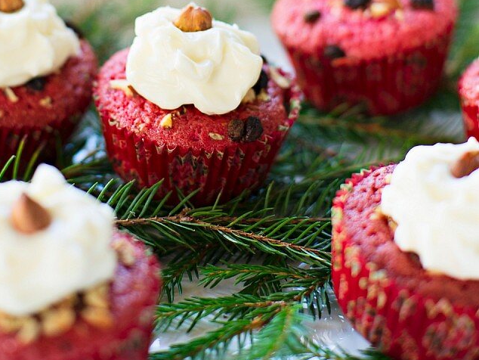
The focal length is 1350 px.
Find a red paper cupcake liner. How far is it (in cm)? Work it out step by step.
Position in the image: (194, 164)
Edge pixels: (109, 157), (272, 164)
Apparent span = sqrt((272 - 109)^2 + (164 - 157)^2) = 163 px
True span ≈ 6.0 cm
Depth = focal length * true span / apparent span = 1350 * 6.0 / 163 = 49.7 cm
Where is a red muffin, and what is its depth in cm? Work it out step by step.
Position in the image: (194, 135)
Edge pixels: (102, 131), (283, 139)
Apparent span = sqrt((283 - 102)^2 + (139 - 131)^2) = 181 px
True span ≈ 6.7 cm
Depth = focal length * true span / apparent span = 1350 * 6.7 / 181 = 50.0 cm
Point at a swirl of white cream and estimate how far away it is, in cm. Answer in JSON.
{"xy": [26, 256], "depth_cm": 40.1}
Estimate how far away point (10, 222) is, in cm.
40.7
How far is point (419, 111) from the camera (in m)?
0.588
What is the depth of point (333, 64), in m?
0.561
